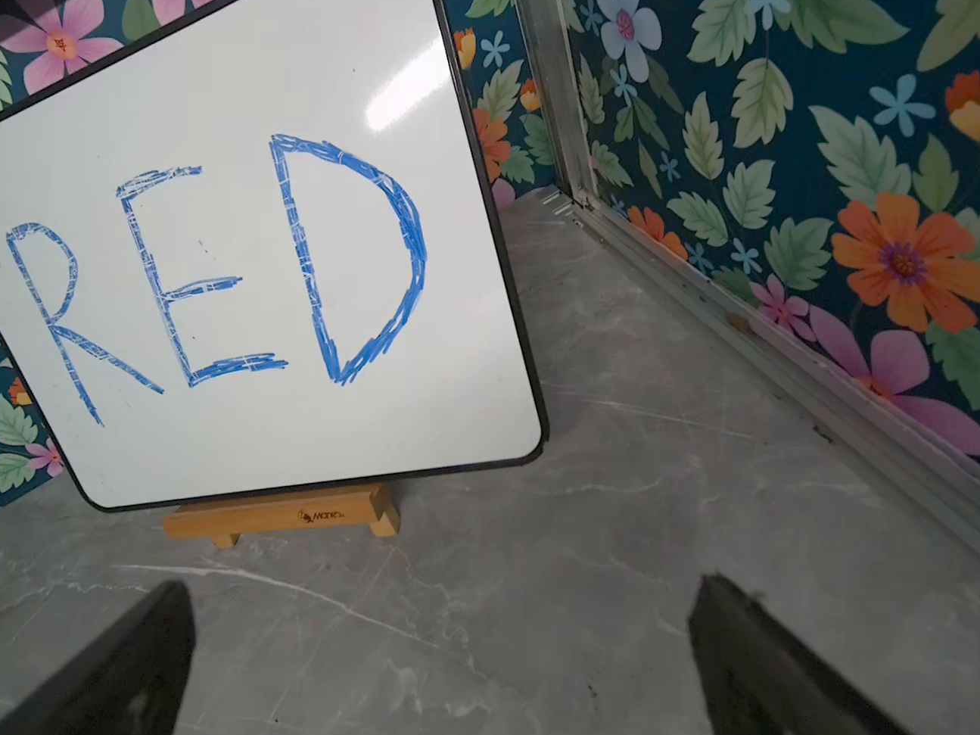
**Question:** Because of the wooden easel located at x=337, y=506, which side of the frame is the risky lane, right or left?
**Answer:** left

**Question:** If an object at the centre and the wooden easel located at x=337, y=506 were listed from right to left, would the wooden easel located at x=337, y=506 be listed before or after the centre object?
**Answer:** after

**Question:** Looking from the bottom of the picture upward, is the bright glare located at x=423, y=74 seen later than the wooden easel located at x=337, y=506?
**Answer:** yes

